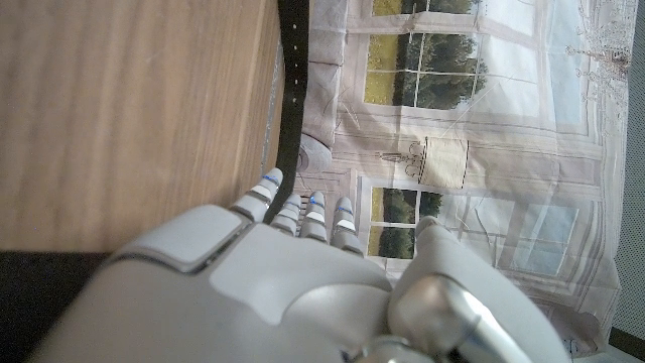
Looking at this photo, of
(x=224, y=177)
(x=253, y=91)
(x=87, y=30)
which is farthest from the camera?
(x=253, y=91)

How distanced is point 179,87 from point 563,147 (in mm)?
781

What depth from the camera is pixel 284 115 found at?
0.34 meters

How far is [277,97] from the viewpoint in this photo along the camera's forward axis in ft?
0.99

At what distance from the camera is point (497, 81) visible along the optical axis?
1.720 ft

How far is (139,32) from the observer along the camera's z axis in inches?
3.24

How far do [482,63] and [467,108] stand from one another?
96 mm

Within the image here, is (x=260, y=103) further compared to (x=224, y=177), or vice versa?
(x=260, y=103)

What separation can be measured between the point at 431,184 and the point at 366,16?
41.7 centimetres

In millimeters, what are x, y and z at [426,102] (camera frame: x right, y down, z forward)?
(244, -196, 547)

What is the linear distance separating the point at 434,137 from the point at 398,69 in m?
0.18

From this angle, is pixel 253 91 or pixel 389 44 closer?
pixel 253 91

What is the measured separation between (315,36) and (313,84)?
4.25 inches

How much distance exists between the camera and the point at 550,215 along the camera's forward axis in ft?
1.83

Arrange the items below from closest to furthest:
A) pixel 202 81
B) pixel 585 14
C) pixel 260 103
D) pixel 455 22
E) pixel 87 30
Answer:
1. pixel 87 30
2. pixel 202 81
3. pixel 260 103
4. pixel 455 22
5. pixel 585 14

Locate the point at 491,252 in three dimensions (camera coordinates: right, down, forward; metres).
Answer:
(0.441, 0.156, 0.600)

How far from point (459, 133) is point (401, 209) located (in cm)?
22.1

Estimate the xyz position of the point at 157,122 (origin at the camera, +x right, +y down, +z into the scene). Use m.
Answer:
(-0.073, -0.027, 0.098)

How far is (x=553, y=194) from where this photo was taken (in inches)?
21.57

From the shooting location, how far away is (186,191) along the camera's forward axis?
0.413 feet

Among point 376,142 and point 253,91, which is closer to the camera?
point 253,91

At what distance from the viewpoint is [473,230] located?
59.3 cm

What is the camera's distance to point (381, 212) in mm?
575
